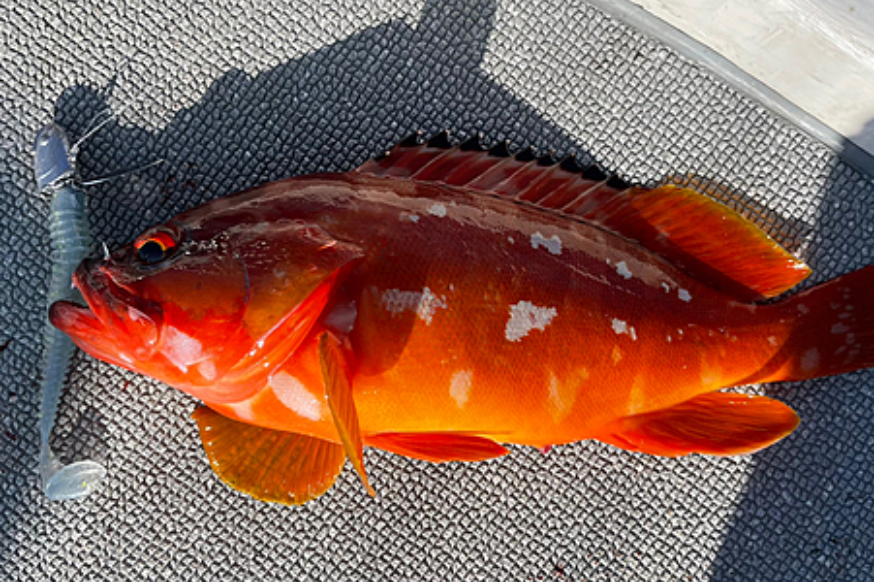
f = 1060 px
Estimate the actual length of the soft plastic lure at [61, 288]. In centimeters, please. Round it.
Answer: 16 centimeters
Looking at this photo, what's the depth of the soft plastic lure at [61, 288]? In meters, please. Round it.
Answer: 0.46 meters
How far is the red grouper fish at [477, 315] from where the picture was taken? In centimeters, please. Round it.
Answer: 42 centimeters
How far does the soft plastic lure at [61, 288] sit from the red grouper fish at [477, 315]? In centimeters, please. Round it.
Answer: 19 centimeters
